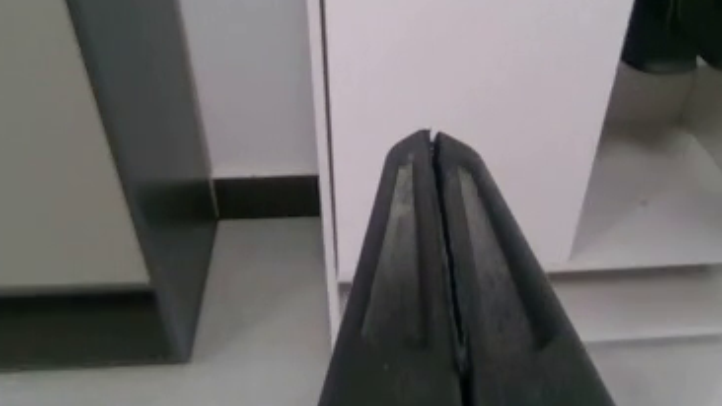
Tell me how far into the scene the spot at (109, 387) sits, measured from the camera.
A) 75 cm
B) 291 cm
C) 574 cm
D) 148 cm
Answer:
A) 75 cm
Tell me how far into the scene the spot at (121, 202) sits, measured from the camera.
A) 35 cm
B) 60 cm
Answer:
B) 60 cm
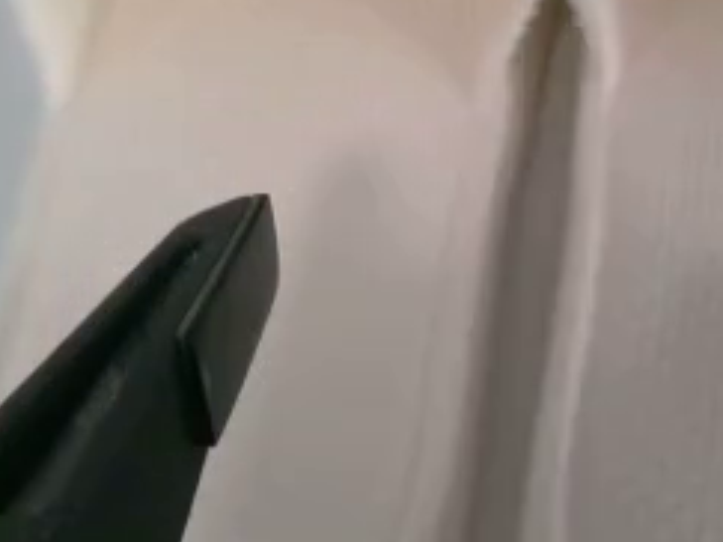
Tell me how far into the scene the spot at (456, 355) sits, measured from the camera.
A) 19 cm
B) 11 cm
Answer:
A) 19 cm
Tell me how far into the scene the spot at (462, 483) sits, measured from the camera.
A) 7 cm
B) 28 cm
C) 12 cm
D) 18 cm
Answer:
D) 18 cm
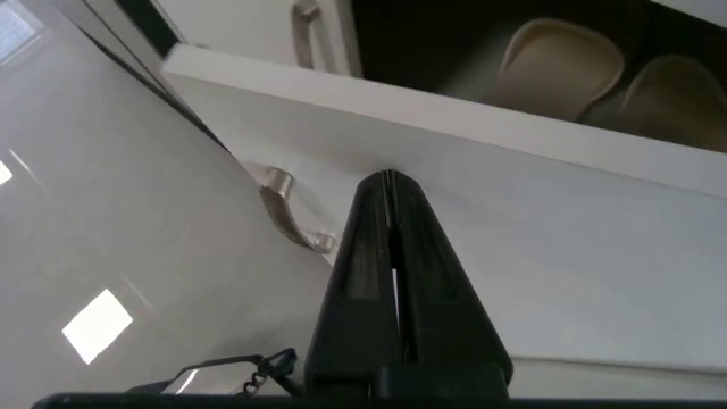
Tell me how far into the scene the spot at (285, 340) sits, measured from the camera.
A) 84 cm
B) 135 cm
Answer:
A) 84 cm
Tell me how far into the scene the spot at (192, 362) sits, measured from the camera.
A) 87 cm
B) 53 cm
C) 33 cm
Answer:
A) 87 cm
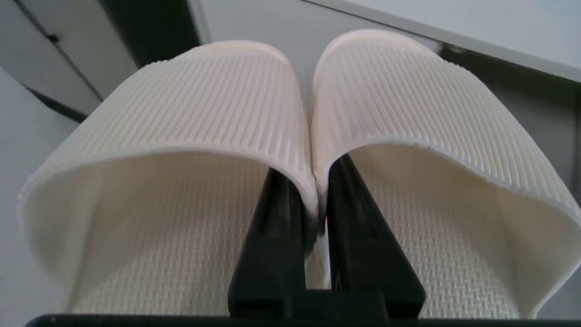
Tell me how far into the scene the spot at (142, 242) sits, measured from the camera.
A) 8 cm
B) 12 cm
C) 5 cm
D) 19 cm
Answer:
D) 19 cm
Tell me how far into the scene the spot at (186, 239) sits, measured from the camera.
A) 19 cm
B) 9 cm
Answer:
A) 19 cm
